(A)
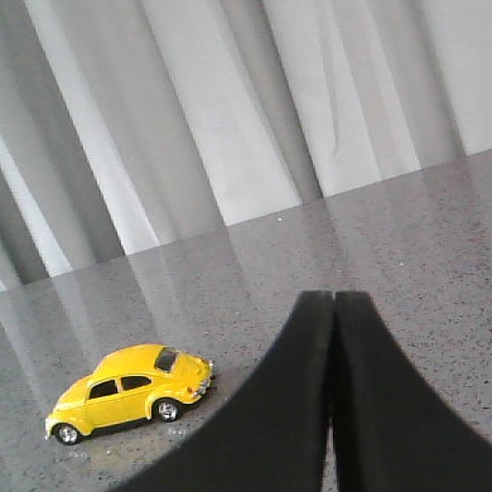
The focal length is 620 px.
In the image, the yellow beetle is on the left.
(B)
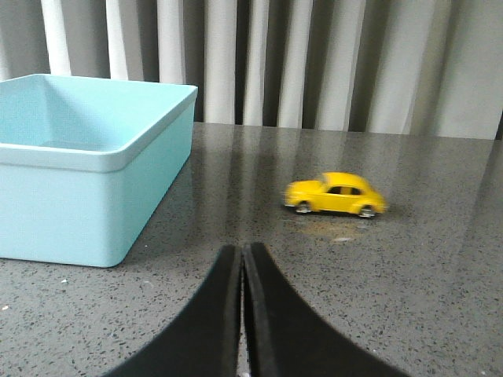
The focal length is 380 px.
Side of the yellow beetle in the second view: right.
